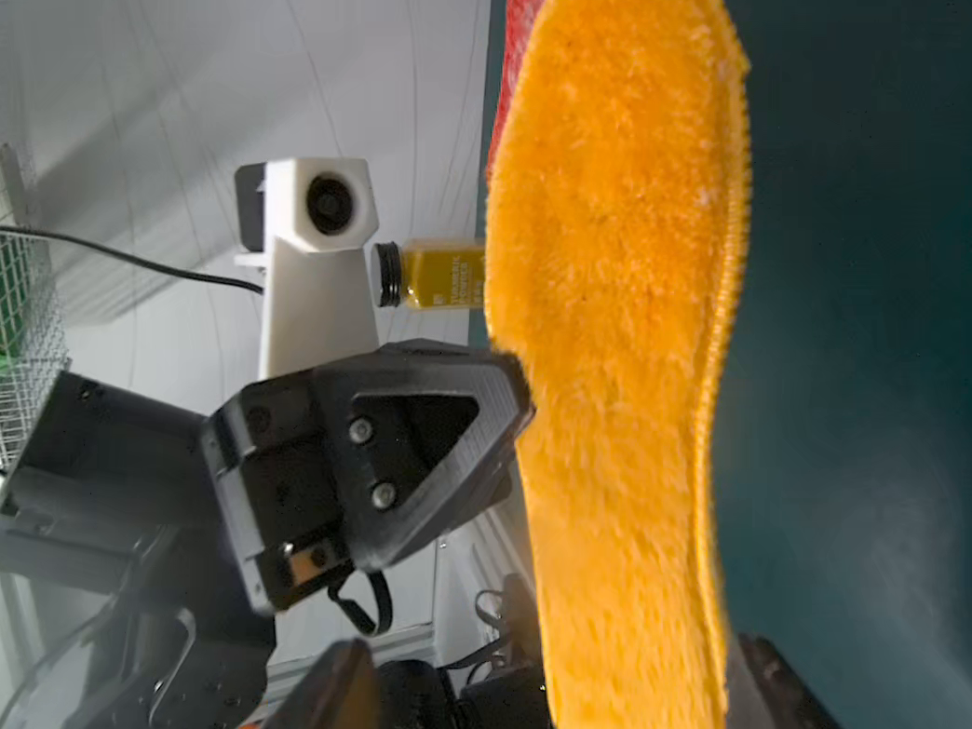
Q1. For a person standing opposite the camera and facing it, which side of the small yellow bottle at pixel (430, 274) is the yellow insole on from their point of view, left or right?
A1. left

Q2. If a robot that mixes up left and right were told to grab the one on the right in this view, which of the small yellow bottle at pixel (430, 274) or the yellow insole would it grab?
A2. the small yellow bottle

